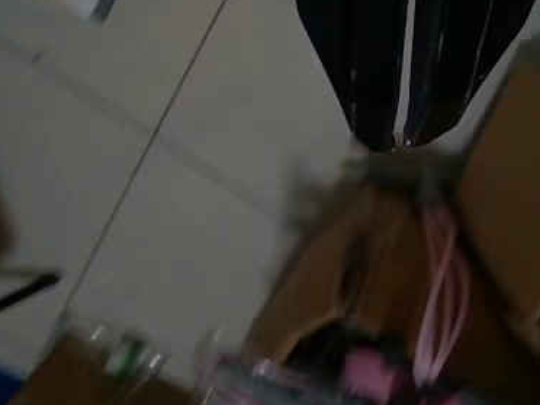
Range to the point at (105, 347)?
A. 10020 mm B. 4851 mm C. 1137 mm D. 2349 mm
C. 1137 mm
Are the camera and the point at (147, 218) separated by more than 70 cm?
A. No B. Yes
B. Yes
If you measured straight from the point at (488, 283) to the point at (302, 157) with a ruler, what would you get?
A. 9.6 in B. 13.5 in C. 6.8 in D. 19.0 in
B. 13.5 in
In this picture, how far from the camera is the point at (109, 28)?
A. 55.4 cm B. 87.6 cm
B. 87.6 cm
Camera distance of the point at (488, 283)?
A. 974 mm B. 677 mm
B. 677 mm
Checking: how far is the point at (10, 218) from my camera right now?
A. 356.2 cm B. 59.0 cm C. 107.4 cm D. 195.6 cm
C. 107.4 cm
